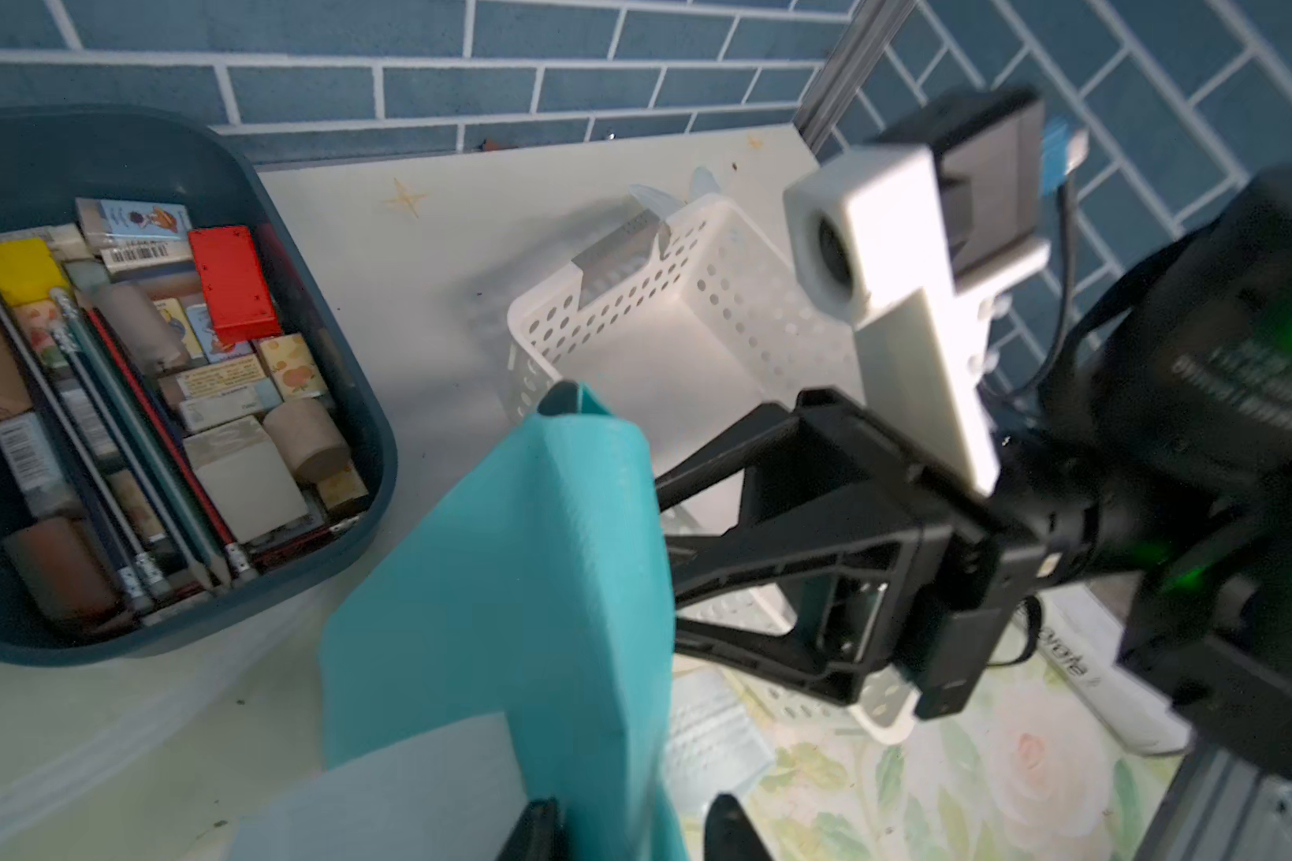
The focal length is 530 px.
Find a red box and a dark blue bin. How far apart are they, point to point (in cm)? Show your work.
Red box: at (236, 291), depth ≈ 28.4 cm
Dark blue bin: at (5, 183), depth ≈ 25.4 cm
Gap in the image plane ≈ 9.6 cm
Depth gap = 28.4 - 25.4 = 3.0 cm
Straight-line distance = √(gap in the image plane² + depth gap²) = √(9.6² + 3.0²) = 10.1 cm
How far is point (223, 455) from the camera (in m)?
0.24
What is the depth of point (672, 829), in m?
0.08
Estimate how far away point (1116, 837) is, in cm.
41.8
